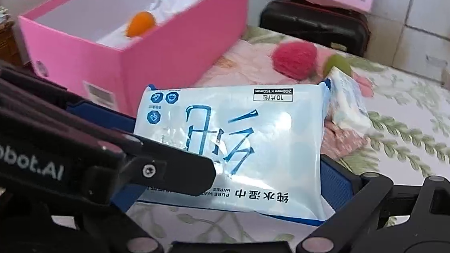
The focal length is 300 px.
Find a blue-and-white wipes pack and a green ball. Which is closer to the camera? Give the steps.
Blue-and-white wipes pack: at (260, 134), depth ≈ 14.5 cm
Green ball: at (336, 60), depth ≈ 37.4 cm
Compare the depths: 14.5 < 37.4
Closer: blue-and-white wipes pack
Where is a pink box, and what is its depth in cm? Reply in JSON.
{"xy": [92, 78], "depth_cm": 28.0}
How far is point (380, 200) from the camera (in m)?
0.07
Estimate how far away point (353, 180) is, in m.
0.10
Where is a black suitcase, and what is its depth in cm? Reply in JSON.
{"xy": [338, 28], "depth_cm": 85.1}
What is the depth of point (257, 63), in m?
0.43
